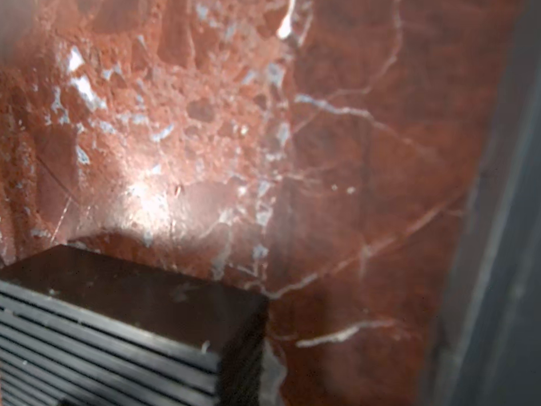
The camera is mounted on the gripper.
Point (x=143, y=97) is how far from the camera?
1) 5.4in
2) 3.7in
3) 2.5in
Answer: 2
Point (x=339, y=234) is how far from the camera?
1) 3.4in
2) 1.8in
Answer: 1
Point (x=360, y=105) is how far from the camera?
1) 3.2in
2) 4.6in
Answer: 1
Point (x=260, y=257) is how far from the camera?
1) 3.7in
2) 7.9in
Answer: 1
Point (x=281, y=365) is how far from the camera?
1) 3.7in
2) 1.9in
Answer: 1
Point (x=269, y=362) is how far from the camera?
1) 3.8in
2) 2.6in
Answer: 1
